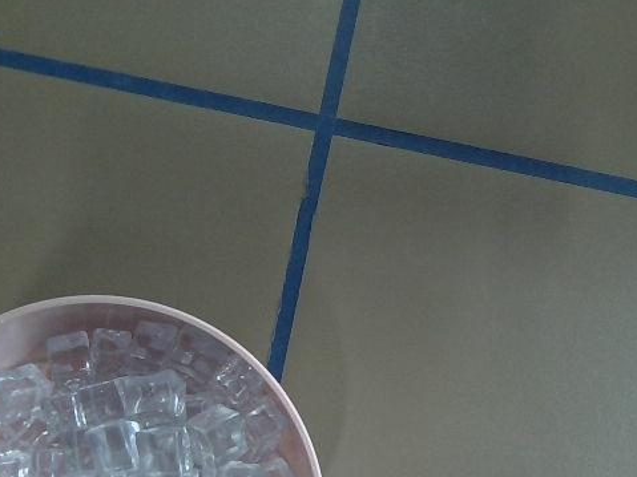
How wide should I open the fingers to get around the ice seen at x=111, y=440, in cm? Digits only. 2
